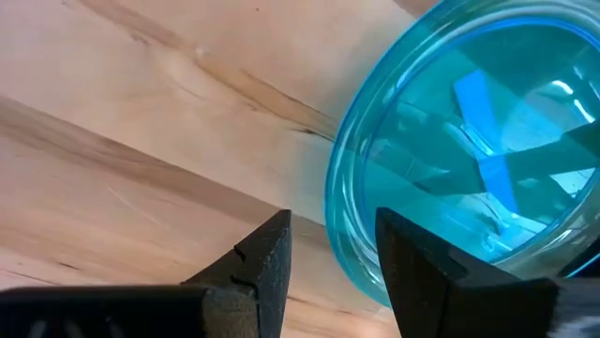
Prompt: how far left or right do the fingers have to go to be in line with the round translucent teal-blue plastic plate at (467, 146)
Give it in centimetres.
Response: 6.6 to the right

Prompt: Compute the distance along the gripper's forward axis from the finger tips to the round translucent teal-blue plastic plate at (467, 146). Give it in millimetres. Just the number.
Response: 44

